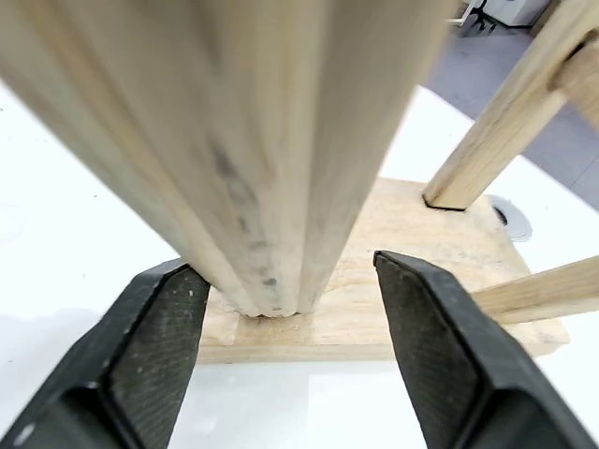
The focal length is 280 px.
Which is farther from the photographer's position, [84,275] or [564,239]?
[564,239]

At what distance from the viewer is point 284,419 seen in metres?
0.140

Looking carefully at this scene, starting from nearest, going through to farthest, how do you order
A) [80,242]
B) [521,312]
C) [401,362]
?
[401,362] → [521,312] → [80,242]

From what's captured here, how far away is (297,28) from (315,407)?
158 mm

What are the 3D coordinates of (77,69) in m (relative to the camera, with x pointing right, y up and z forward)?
(-0.025, 0.020, 0.032)

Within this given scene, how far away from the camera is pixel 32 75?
3.2cm

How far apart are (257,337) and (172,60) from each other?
0.120m

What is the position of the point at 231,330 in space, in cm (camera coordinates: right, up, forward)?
(-3.0, -4.1, 13.2)

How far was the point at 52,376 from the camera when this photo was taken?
0.176 ft

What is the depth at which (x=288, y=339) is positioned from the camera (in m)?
0.135

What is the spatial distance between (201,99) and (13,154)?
0.248 m

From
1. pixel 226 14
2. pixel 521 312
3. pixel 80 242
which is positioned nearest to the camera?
pixel 226 14

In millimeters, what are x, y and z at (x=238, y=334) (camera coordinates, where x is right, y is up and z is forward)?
(-27, -43, 132)

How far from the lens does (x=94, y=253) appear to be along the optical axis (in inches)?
6.66

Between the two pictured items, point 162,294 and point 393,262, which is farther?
point 393,262

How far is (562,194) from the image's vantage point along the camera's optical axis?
1.081 feet

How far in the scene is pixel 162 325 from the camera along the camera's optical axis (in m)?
0.066

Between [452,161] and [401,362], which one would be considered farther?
[452,161]

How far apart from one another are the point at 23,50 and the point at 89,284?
0.523 ft

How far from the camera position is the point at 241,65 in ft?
0.104

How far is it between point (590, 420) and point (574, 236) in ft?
0.625

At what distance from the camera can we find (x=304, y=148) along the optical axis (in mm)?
42

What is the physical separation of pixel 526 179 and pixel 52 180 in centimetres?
45.4
